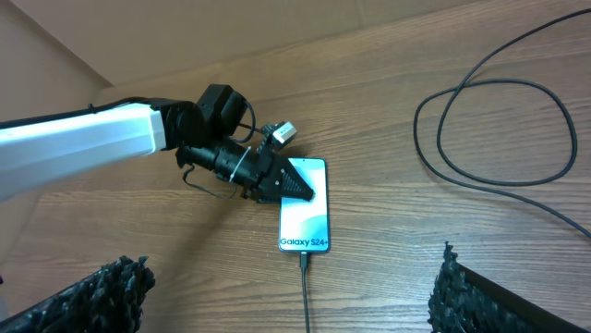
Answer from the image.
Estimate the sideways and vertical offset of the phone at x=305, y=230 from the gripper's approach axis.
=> 0.017 m right, then 0.209 m down
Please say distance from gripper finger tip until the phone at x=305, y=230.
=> 0.369 m
